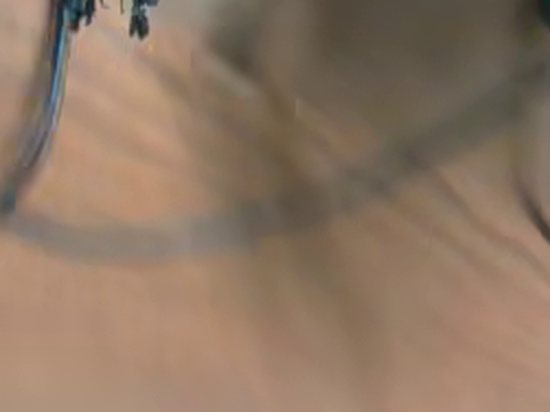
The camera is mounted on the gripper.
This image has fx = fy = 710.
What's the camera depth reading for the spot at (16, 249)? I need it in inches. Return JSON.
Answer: {"estimate_in": 10.7}
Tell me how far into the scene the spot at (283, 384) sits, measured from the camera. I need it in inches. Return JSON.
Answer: {"estimate_in": 14.4}
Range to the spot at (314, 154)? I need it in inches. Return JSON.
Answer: {"estimate_in": 12.6}
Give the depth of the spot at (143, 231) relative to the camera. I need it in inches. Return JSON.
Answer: {"estimate_in": 11.6}
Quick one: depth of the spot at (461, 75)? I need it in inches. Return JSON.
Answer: {"estimate_in": 13.4}
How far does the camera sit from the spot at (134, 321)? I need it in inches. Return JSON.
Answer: {"estimate_in": 12.2}
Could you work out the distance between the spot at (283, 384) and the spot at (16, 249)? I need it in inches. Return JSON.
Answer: {"estimate_in": 6.2}
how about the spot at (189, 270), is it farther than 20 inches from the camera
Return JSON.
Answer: {"estimate": false}
